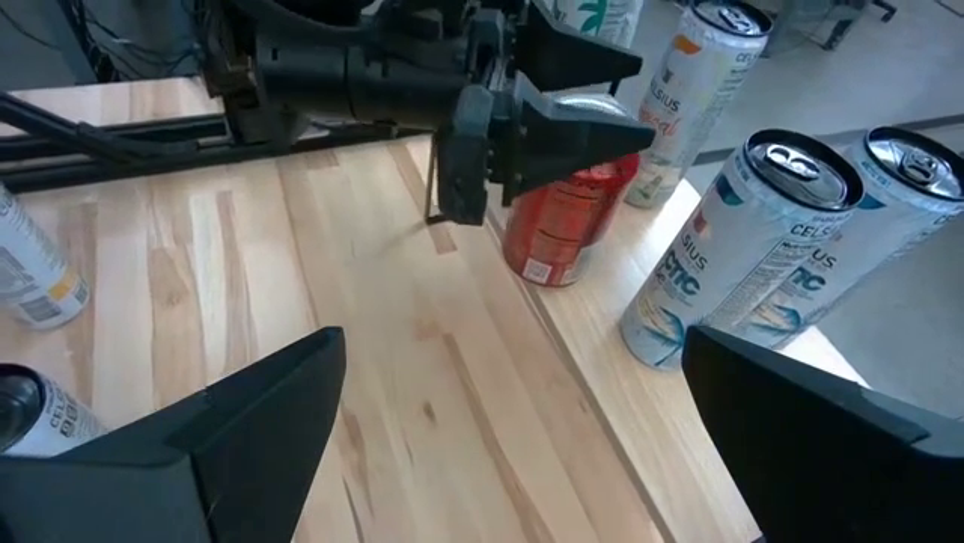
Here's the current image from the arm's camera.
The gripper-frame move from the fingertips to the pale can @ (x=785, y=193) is 4.7 in right, 0.5 in up and 4.3 in forward.
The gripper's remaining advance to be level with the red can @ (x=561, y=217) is 7.6 in.
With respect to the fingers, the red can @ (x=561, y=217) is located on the right.
